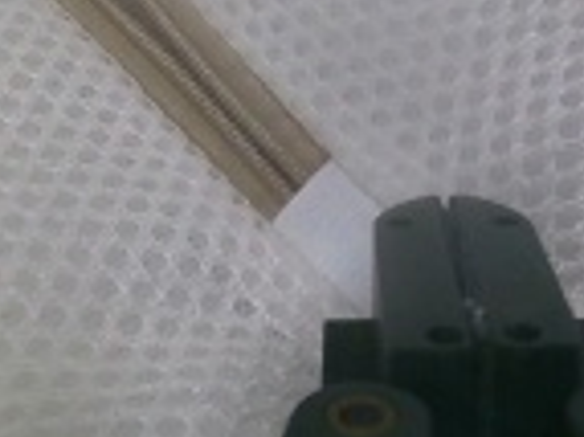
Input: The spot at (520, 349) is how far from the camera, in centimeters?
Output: Estimated at 7.2 centimeters.
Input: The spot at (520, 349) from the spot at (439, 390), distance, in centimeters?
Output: roughly 0.8 centimeters
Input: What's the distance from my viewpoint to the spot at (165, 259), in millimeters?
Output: Roughly 97 millimeters from the viewpoint.
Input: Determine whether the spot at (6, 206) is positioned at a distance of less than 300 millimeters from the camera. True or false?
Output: true
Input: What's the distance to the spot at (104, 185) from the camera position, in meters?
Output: 0.101 meters, roughly.
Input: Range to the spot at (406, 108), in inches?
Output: Roughly 4.0 inches from the viewpoint.
